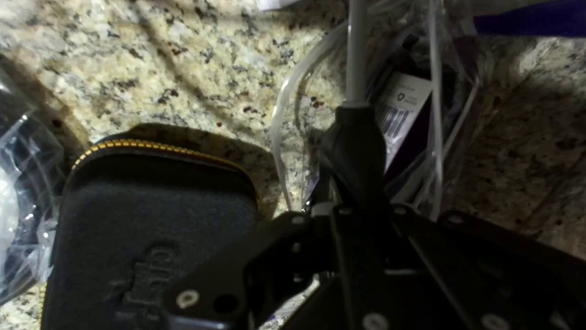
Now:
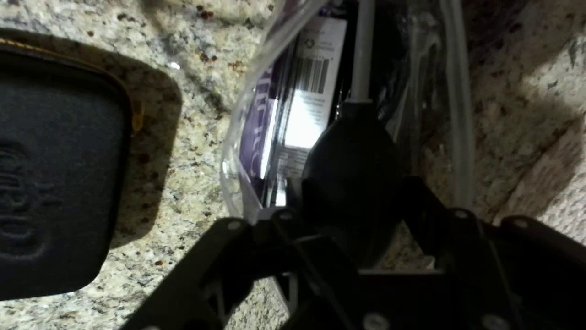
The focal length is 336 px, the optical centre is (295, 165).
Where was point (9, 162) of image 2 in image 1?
[164, 258]
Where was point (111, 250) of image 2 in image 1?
hidden
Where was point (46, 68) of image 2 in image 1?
[200, 175]
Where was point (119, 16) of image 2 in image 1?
[244, 109]
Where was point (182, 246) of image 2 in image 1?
hidden
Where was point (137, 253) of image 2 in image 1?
hidden
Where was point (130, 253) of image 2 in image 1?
hidden
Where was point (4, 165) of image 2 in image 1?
[160, 260]
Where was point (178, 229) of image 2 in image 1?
hidden
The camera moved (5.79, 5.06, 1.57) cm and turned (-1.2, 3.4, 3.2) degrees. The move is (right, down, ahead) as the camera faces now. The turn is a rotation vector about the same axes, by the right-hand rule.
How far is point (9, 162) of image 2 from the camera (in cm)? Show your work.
In image 1: (164, 258)
Lens distortion: small
With the camera's turn undone = (164, 258) rotated by (1.2, -3.4, -3.2) degrees = (147, 261)
Disparity in x = 147 - 9 = 138 px
Pixels from centre = 147 - 295 = -148 px
Depth = (focal length * move right - pixels from centre * move ahead) / disparity = (336 * 5.79 - (-148) * 1.57) / 138 = (1945.44 - (-232.36)) / 138 = 2177.8 / 138 = 15.8 cm
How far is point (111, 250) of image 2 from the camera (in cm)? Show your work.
In image 1: hidden, so can't triangulate
Estimated depth ~ 25.8 cm
